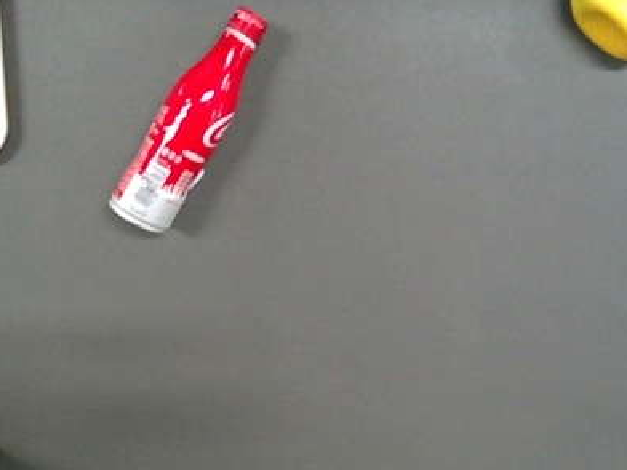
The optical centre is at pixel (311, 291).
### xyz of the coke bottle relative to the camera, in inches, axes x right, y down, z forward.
(-3.7, -5.1, 18.7)

